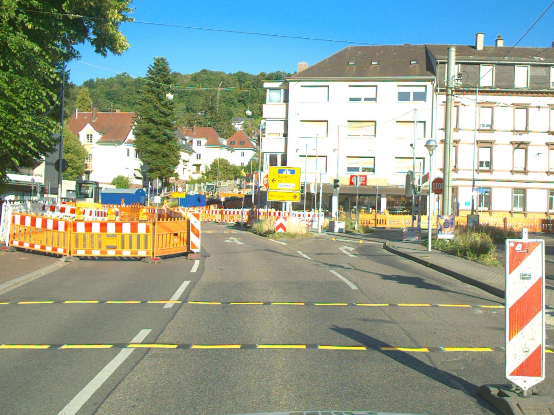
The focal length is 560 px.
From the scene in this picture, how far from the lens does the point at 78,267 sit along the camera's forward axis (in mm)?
13697

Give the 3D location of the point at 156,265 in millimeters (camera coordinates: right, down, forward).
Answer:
(-3063, 1406, 14412)

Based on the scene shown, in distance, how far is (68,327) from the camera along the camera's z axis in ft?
23.2

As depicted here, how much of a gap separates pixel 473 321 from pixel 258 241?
1695cm

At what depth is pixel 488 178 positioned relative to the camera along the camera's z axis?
46.9m

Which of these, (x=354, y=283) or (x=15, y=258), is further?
(x=15, y=258)

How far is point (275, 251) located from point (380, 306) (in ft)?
34.5

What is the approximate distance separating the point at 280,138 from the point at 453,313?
142ft

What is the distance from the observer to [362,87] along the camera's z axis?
4875 cm

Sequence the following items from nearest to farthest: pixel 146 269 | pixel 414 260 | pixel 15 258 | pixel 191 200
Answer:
pixel 146 269, pixel 15 258, pixel 414 260, pixel 191 200

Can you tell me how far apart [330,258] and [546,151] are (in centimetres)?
3690

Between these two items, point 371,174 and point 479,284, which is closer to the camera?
point 479,284

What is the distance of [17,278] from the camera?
1177 cm

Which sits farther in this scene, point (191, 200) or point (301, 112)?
point (191, 200)

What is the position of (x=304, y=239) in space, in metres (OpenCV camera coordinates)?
(1.29, 1.41, 26.07)

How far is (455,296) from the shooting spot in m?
9.85

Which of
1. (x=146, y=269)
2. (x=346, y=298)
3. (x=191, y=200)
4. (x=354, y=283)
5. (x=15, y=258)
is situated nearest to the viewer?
(x=346, y=298)

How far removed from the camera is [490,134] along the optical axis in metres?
46.9

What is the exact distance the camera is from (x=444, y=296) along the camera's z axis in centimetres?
983

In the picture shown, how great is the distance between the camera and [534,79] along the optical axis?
46.8 meters

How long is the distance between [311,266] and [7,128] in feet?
32.8

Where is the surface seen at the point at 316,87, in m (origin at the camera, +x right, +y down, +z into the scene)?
(3.51, -10.17, 49.60)

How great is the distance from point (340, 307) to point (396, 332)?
173 cm
